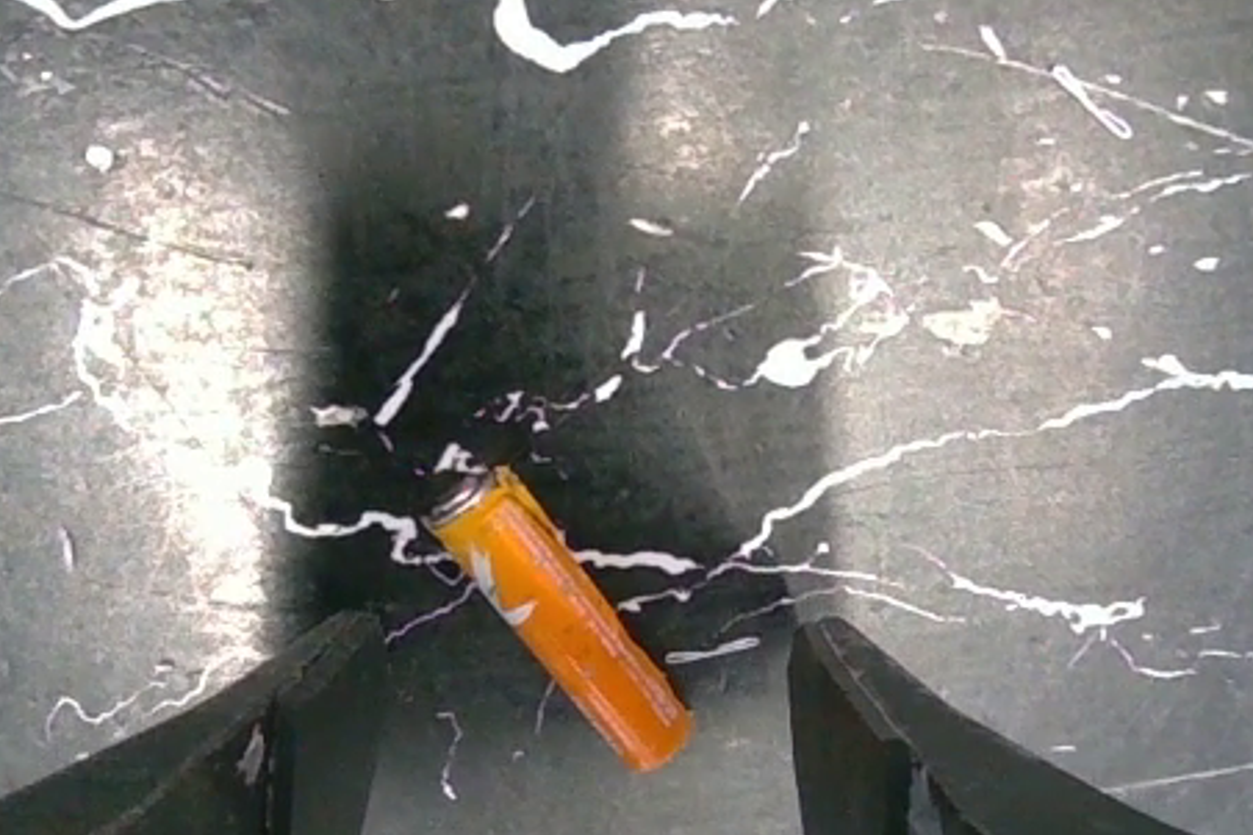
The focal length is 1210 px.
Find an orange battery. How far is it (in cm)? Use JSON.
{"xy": [489, 525], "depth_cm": 14.0}
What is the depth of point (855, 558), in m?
0.155
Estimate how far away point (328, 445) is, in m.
0.144
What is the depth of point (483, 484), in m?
0.144
